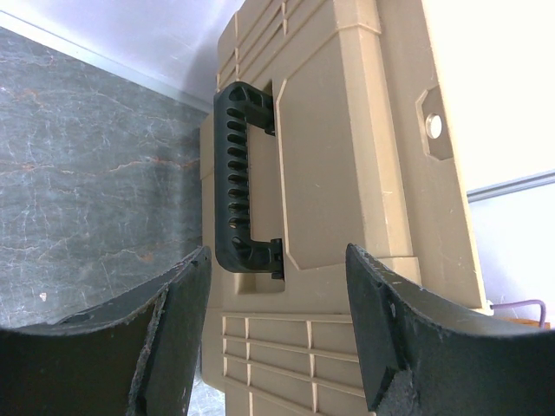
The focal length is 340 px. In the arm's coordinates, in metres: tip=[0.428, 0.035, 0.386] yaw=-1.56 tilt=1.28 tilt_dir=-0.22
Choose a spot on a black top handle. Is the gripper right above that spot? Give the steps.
Black top handle: at (241, 104)
Spot straight below the gripper: (101, 302)
Error right in the picture ≈ 0.014 m
Error up in the picture ≈ 0.122 m
Picture right, in the arm's axes = (cos(yaw), sin(yaw)) = (cos(-1.56), sin(-1.56)) = (0.011, -1.000)
Picture up, in the arm's axes = (-sin(yaw), cos(yaw)) = (1.000, 0.011)
Move = error right * picture right + error up * picture up = 0.014 * (0.011, -1.000) + 0.122 * (1.000, 0.011) = (0.122, -0.013) m
New position = tip + move = (0.428, 0.035) + (0.122, -0.013) = (0.550, 0.022) m
Distance to move = sqrt(0.122^2 + (-0.013)^2) = 0.123 m
Lined up (within 0.02 m)? 0.123 >= 0.02, so no
